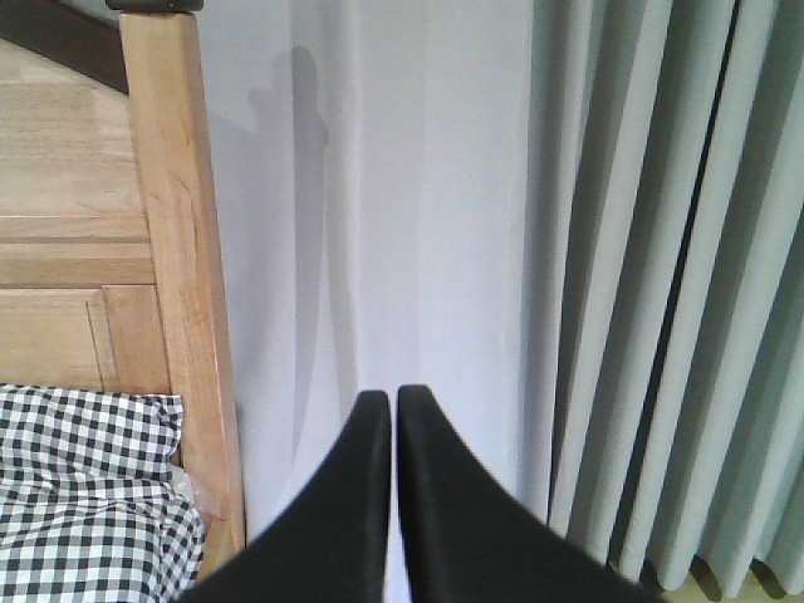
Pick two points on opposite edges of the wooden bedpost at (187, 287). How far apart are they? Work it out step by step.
Physical span ≈ 7.2 cm
Edge pixels: (159, 291), (223, 283)
Span in the image = √((223 - 159)² + (291 - 283)²) = 64 px
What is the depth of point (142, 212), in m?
0.690
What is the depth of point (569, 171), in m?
0.853
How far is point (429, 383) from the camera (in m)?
0.877
